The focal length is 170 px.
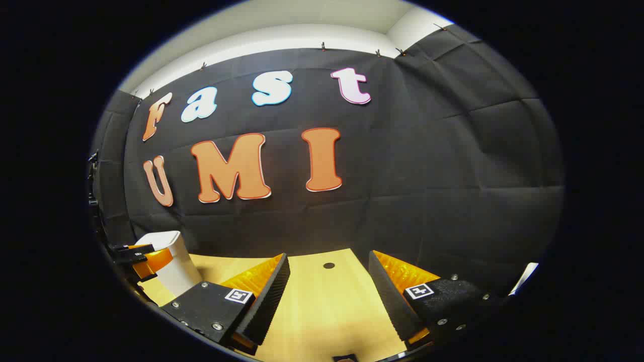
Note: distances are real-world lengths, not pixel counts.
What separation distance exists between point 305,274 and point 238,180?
554 millimetres

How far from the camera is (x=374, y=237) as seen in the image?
0.806 metres

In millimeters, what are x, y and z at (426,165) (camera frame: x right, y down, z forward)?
(492, -108, 650)

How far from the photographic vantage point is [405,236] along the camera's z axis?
28.95 inches

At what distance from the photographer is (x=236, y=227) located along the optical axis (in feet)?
2.207

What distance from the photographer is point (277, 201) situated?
69.8cm

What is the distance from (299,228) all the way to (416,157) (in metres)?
0.687

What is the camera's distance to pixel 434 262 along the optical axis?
2.056 ft

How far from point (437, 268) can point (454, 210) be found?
1.267 ft

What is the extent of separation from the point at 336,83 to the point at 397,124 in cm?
39.8

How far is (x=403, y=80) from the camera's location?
651 mm

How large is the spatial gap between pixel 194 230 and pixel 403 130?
123.1 cm

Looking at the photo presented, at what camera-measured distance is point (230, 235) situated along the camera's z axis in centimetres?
67.3

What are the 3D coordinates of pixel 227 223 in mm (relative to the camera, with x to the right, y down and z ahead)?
(-460, 211, 663)

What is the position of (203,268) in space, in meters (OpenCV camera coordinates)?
(-0.632, 0.500, 0.566)

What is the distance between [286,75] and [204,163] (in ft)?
2.057

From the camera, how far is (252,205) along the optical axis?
2.218 feet

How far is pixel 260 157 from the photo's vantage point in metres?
0.656
